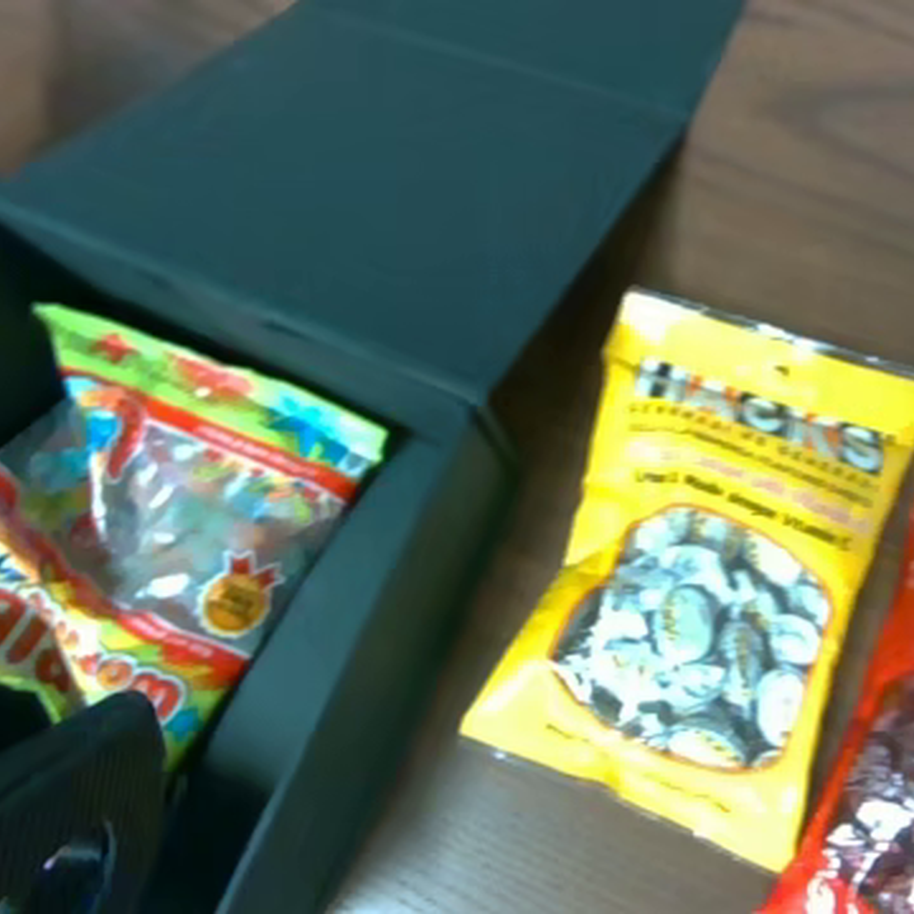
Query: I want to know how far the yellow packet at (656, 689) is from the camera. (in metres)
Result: I'd estimate 0.261 metres.
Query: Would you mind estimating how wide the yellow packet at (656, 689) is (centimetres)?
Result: It's about 9.4 centimetres across.
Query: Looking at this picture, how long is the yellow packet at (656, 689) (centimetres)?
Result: My estimate is 16.7 centimetres.
